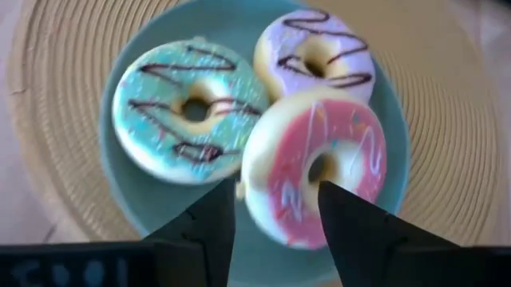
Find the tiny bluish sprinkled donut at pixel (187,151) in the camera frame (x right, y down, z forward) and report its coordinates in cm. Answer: (-3.4, 0.2, 12.6)
